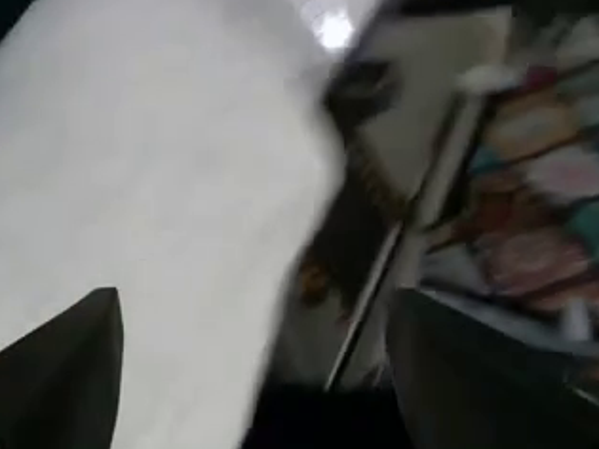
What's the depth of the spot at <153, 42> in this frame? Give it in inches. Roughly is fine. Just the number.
10
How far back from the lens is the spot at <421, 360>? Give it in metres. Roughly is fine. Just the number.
0.10
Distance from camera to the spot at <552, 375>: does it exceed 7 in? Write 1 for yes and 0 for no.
0
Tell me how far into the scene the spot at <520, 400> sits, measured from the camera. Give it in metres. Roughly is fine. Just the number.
0.07
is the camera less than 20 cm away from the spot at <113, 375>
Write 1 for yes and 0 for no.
1
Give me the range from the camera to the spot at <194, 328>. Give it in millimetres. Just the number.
286
